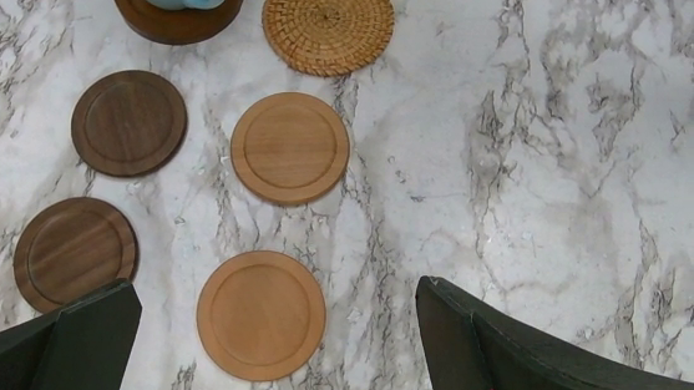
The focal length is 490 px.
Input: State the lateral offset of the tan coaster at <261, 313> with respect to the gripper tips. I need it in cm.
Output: 1.9 cm left
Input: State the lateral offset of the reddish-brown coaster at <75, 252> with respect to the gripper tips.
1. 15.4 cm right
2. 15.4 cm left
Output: 2.
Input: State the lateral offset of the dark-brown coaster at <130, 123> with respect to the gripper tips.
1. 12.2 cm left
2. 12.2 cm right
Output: 1.
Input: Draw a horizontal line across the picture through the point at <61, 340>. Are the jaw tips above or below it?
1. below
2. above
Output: 2.
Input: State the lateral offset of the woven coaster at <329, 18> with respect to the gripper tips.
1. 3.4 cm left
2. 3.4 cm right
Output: 2.
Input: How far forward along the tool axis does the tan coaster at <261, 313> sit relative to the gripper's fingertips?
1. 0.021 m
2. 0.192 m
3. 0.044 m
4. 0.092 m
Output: 4.
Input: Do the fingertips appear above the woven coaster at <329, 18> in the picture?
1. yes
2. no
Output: 2.
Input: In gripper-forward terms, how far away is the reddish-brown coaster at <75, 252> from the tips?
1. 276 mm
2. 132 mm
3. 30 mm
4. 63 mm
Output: 2.
